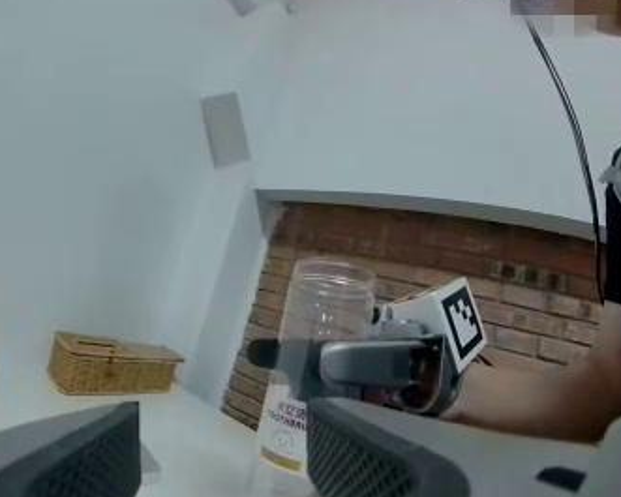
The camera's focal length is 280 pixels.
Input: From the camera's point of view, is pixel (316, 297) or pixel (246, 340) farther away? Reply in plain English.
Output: Comparing pixel (316, 297) and pixel (246, 340), the more distant object is pixel (246, 340).
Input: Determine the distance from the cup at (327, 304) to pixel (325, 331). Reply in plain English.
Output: In the real scene, the cup at (327, 304) and pixel (325, 331) are separated by 0.7in, point to point.
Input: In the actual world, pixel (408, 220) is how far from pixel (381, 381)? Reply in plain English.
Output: The vector from pixel (408, 220) to pixel (381, 381) has a length of 29.5in.
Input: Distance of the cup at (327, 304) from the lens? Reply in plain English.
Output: Seen from the camera, the cup at (327, 304) lies at a depth of 7.8in.
